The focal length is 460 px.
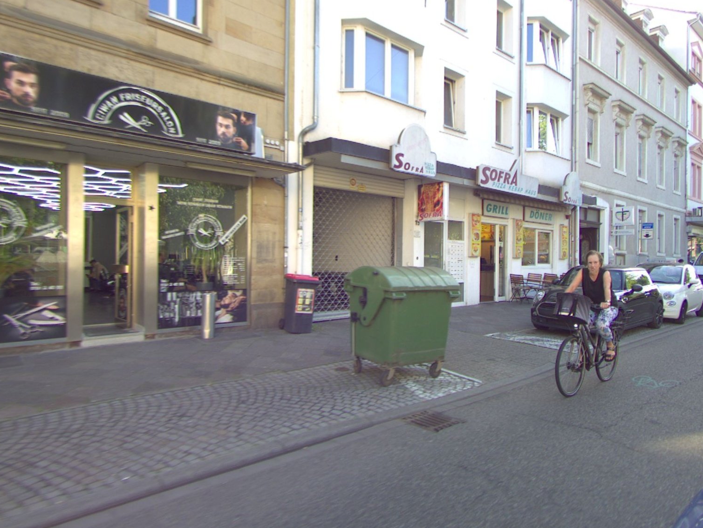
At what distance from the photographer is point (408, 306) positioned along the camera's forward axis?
5.77 meters

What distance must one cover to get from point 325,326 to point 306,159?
333cm

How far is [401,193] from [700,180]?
2716 cm

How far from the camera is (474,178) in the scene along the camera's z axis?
11699mm

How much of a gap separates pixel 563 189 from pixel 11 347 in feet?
50.8

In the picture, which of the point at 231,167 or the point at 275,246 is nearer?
the point at 231,167

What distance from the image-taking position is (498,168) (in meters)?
12.2

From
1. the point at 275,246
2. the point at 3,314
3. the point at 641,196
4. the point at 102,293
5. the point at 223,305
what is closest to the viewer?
the point at 3,314

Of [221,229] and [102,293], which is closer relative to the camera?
[221,229]

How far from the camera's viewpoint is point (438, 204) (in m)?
11.2

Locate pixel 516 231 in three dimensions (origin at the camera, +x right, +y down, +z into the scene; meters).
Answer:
(5.31, -1.01, 14.90)

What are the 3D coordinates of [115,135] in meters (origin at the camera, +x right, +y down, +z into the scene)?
(-3.18, -1.68, 6.19)

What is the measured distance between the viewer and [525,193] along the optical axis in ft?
49.7

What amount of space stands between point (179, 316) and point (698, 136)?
3310 centimetres

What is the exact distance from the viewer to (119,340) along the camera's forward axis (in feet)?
23.8

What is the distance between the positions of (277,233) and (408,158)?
320 centimetres

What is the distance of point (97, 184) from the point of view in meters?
10.2

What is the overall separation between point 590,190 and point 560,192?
484 cm

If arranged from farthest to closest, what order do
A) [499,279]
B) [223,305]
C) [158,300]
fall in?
1. [499,279]
2. [223,305]
3. [158,300]

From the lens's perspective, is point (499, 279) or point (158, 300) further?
point (499, 279)

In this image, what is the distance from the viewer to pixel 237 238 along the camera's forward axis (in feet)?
29.8

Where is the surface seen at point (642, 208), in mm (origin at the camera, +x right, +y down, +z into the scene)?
(13992, -2574, 22356)

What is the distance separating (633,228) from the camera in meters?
19.6
